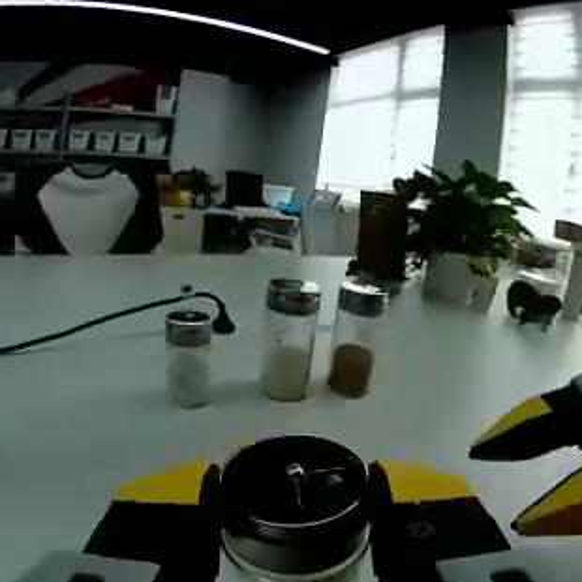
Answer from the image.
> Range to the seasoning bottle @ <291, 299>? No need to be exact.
The camera depth at the seasoning bottle @ <291, 299> is 38 centimetres.
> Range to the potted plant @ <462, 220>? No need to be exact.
The camera depth at the potted plant @ <462, 220> is 91 centimetres.
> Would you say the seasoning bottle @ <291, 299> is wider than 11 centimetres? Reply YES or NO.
NO
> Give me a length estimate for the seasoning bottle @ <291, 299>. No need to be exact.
The length of the seasoning bottle @ <291, 299> is about 13 centimetres.
